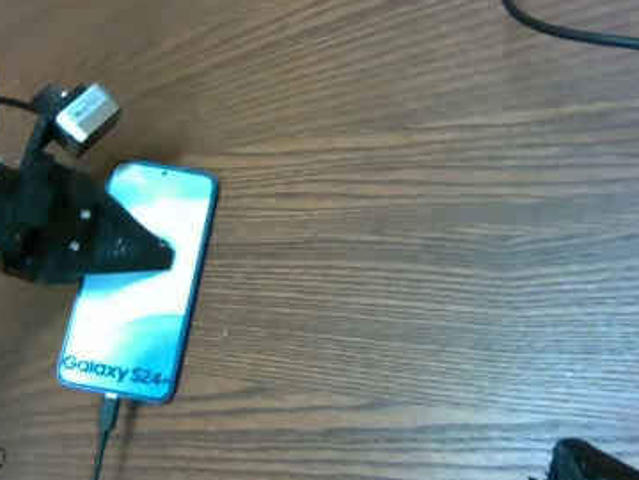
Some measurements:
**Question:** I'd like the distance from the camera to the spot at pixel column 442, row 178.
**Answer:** Roughly 33.6 centimeters

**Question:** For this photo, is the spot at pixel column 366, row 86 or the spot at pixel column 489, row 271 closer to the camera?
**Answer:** The spot at pixel column 489, row 271

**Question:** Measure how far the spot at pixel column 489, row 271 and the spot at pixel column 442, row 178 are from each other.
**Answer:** Roughly 6.1 centimeters

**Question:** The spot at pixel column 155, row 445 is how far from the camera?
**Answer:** Roughly 35.8 centimeters

